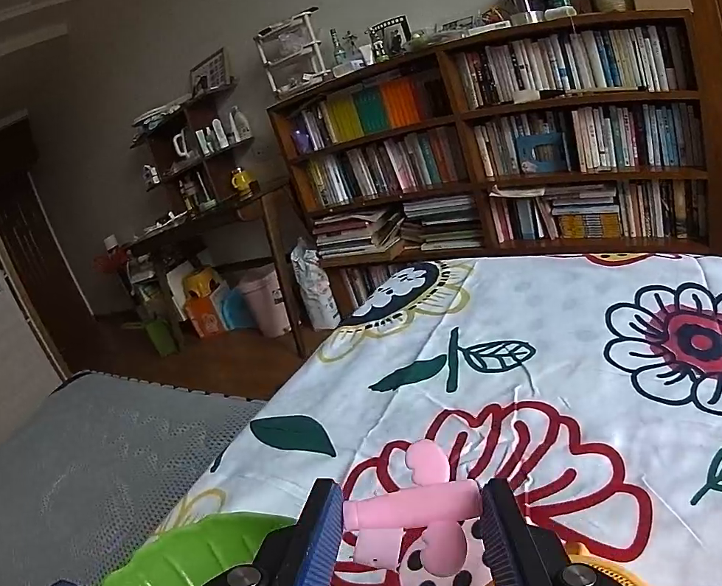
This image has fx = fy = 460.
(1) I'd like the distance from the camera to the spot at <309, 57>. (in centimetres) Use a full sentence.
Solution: The distance between the lens and the spot at <309, 57> is 169.2 cm.
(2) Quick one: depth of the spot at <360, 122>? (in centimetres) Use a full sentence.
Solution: The range from the camera to the spot at <360, 122> is 173.8 cm.
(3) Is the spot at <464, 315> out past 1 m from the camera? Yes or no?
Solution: No.
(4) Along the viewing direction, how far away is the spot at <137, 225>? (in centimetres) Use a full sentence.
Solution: In camera coordinates, the spot at <137, 225> has a depth of 306.6 cm.
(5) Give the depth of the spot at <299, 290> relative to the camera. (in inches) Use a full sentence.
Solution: The estimated depth of the spot at <299, 290> from the camera is 84.0 in.
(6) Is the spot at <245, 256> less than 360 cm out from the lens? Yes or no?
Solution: Yes.
